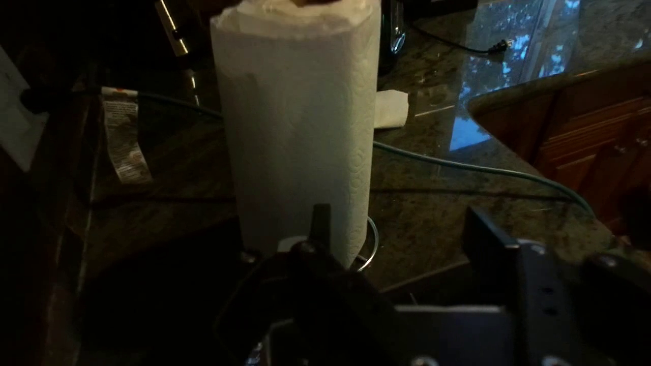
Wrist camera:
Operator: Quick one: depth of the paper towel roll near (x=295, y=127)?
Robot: 29.0 centimetres.
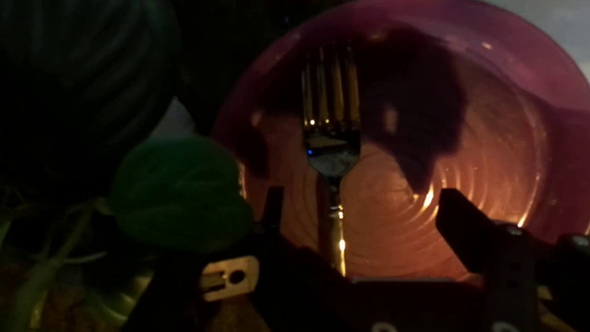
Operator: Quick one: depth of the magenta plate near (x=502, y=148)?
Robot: 16.8 centimetres.
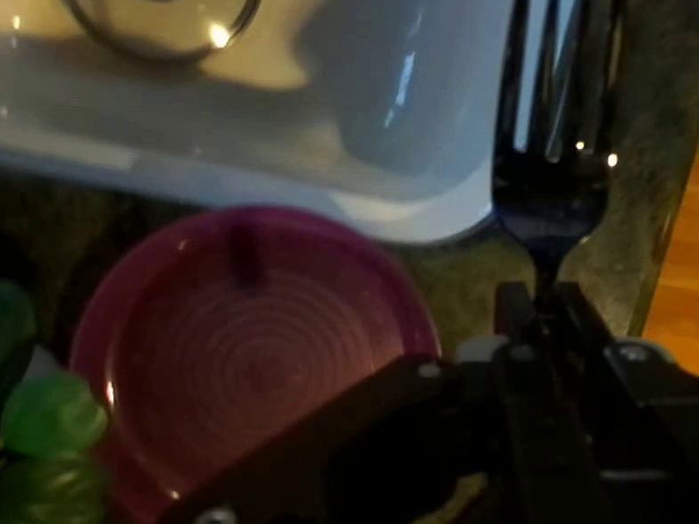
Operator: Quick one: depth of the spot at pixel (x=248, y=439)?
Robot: 36.6 centimetres.
